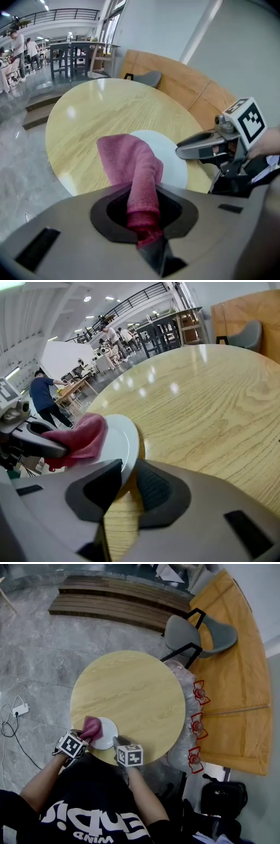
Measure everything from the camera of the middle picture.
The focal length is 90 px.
How far does the cloth at (79, 439) lie from the point of view of this shot in centimeters? Answer: 15.5
How far does point (130, 416) lie from the point of view of this shot in centimeters? Answer: 18.2
How far does point (113, 451) lie from the point of view of this shot in centimeters? Answer: 14.2
